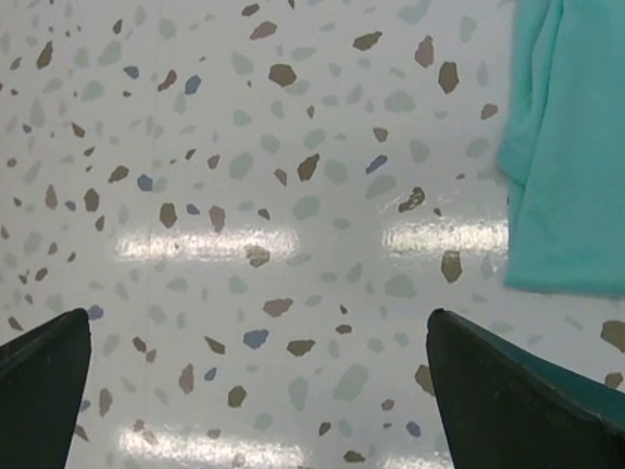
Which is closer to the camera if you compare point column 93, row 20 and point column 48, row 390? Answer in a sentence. Looking at point column 93, row 20 and point column 48, row 390, the camera sits closer to point column 48, row 390.
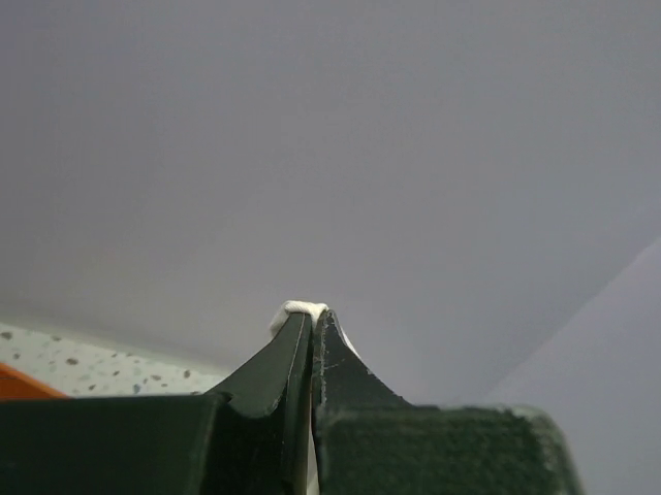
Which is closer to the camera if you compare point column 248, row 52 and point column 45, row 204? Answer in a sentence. Looking at point column 248, row 52 and point column 45, row 204, the camera sits closer to point column 248, row 52.
